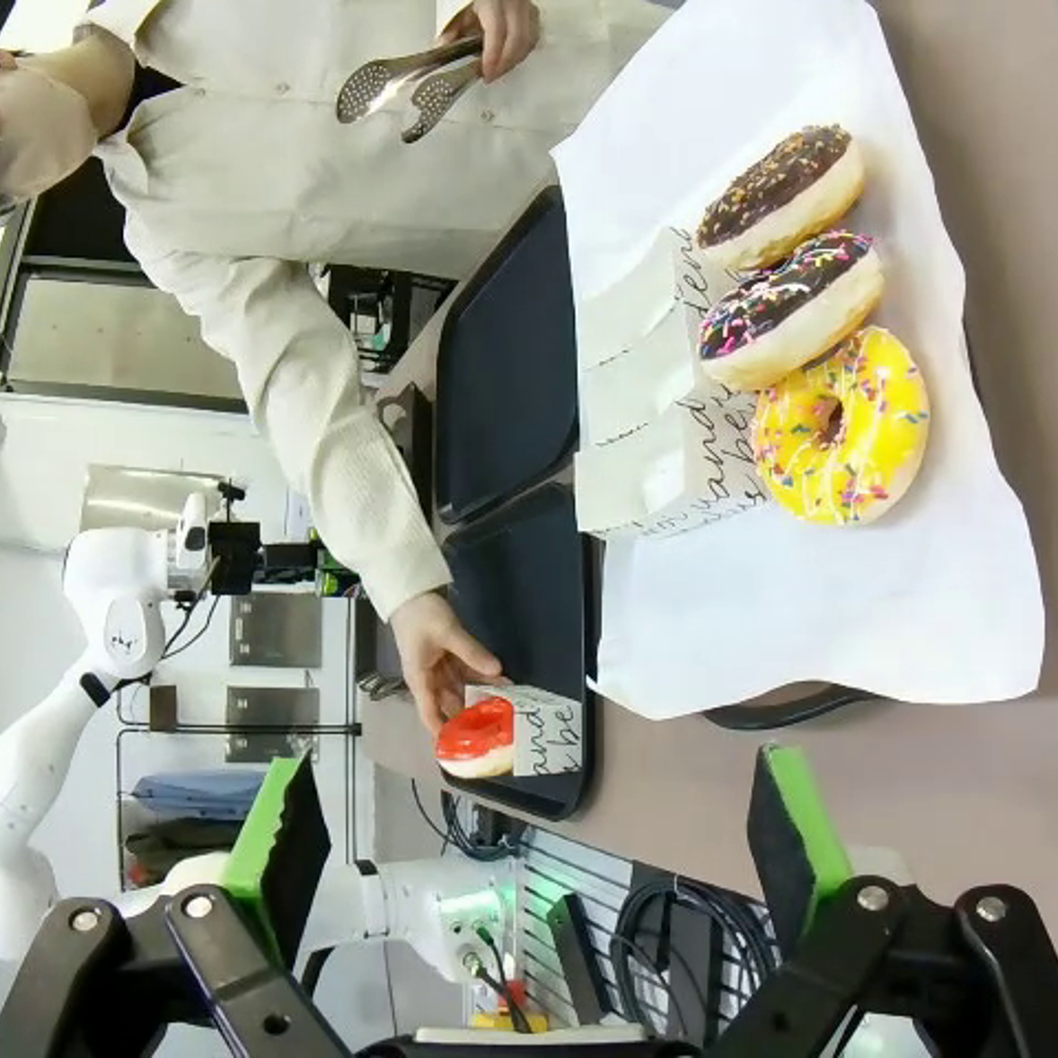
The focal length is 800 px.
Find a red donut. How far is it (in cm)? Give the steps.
Location: (474, 739)
Opposite edges: (476, 704), (476, 776)
Size in pixels = 776 - 704 = 72 px
True size ≈ 5.5 cm
Depth = focal length × true size / size in pixels = 800 × 5.5 / 72 = 61.1 cm
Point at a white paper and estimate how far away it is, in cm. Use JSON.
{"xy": [915, 607], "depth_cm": 30.0}
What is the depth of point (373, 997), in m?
3.139
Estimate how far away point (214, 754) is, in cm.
410.2
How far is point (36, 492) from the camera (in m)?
3.847
